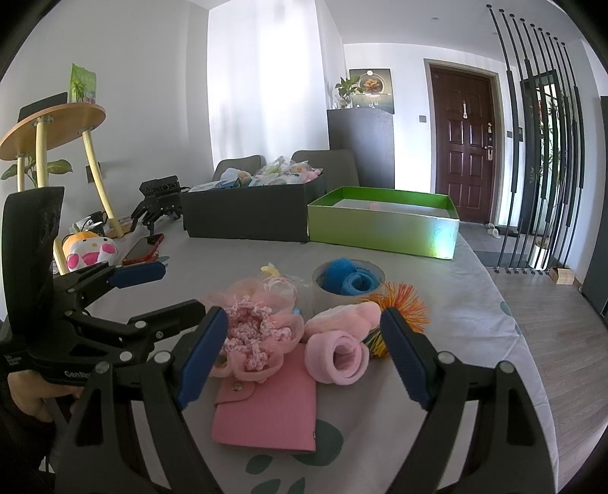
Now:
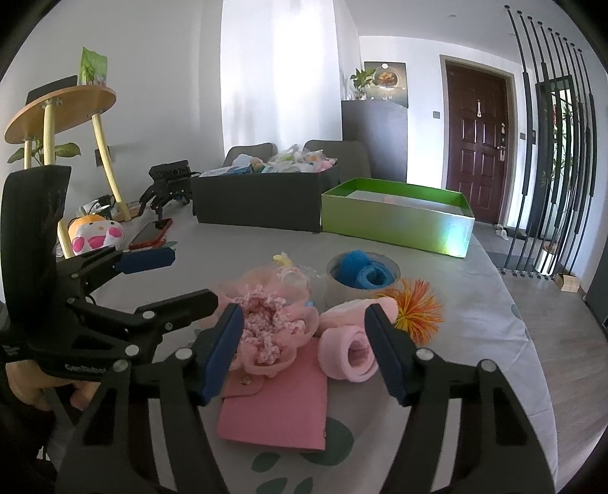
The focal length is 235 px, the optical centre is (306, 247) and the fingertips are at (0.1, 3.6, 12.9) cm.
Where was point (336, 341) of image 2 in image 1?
[321, 346]
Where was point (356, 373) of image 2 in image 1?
[343, 376]
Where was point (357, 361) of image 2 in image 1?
[343, 364]
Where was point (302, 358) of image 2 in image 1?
[290, 364]
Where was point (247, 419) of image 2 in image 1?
[239, 423]
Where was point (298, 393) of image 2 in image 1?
[287, 397]
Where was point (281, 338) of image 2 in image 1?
[268, 345]
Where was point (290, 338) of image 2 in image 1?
[276, 344]
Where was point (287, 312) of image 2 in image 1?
[273, 320]
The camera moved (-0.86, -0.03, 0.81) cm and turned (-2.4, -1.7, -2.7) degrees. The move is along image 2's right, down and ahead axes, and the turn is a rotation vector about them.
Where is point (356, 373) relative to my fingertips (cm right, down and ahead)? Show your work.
Match in image 1: (343, 376)
Lens distortion: too large to triangulate
Depth ≈ 14.9 cm
Right of the camera ≈ 3.7 cm
Down from the camera ≈ 9.1 cm
Offset = (right, down, depth) − fingertips = (3.7, 9.1, 14.9) − (0.1, 3.6, 12.9) = (3.6, 5.5, 2.0) cm
Would the fingertips close on that exact spot? no
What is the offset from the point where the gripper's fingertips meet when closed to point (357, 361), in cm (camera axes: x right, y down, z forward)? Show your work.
Match in image 1: (343, 364)
Lens distortion: too large to triangulate
Depth ≈ 16.2 cm
Right of the camera ≈ 3.9 cm
Down from the camera ≈ 8.8 cm
Offset = (right, down, depth) − fingertips = (3.9, 8.8, 16.2) − (0.1, 3.6, 12.9) = (3.8, 5.2, 3.3) cm
Would the fingertips close on that exact spot? no
